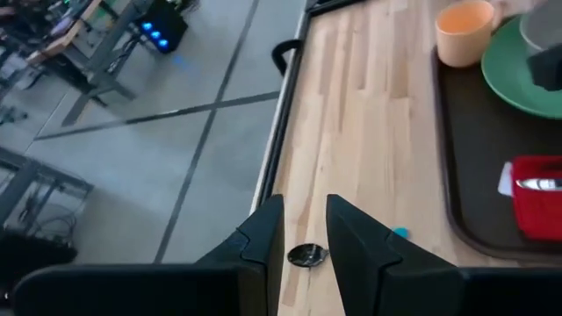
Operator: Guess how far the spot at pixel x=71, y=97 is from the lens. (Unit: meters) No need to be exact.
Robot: 4.24 m
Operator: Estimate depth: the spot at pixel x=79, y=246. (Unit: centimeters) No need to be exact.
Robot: 240 cm
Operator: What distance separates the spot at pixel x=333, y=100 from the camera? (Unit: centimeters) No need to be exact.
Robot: 67 cm
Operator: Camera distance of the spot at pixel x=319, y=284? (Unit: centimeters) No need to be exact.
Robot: 48 cm
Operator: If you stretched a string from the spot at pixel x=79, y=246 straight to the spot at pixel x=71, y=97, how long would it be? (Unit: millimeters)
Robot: 2884 mm
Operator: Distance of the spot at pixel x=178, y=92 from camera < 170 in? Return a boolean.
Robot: true
